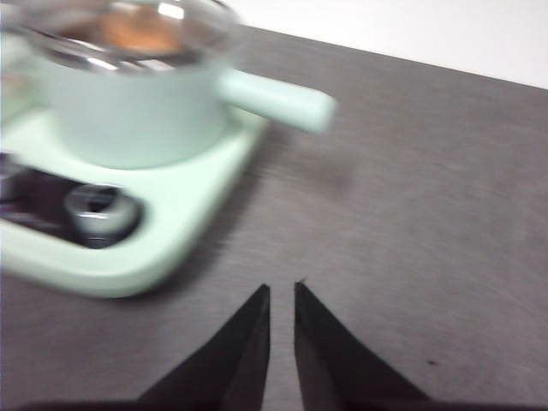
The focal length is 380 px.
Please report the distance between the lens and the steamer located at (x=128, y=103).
about 10.2 in
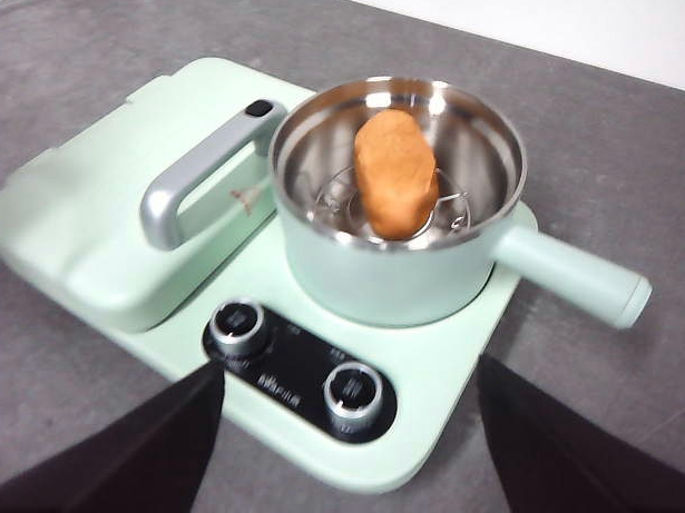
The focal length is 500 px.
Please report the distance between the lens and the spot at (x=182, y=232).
about 13.1 in
